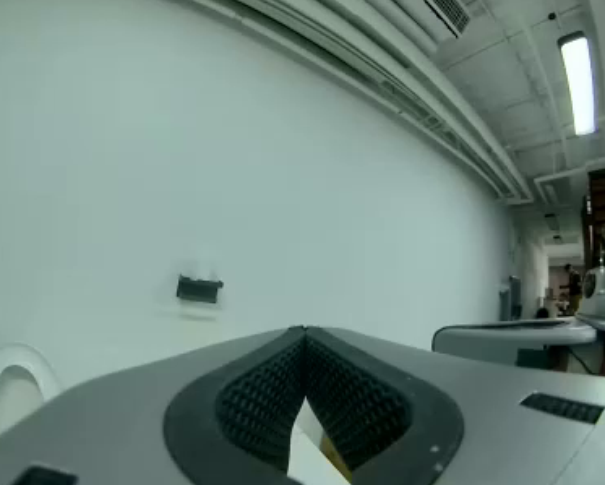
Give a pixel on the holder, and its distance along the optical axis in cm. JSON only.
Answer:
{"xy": [201, 287], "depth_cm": 99.6}

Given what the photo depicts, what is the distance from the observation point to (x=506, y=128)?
2130mm

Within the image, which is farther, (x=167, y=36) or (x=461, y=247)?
(x=461, y=247)

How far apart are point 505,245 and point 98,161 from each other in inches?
189.27

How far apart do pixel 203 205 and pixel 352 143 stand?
3.588ft

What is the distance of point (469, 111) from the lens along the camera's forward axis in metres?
1.610

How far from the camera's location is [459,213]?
7.885 ft

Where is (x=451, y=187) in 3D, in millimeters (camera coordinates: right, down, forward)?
(1608, -566, 2349)

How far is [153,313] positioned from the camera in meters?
0.921

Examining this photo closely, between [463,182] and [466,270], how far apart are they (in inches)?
40.26

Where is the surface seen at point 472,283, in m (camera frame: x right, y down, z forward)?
(1.941, 0.502, 2.487)

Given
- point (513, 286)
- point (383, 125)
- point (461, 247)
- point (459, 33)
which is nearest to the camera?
point (459, 33)

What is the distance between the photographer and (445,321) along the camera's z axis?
82.60 inches

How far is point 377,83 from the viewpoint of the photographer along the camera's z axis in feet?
5.422

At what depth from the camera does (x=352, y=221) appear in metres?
1.532

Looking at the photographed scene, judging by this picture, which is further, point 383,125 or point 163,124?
point 383,125

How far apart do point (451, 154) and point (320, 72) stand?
1.873 m

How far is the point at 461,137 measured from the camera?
1945mm
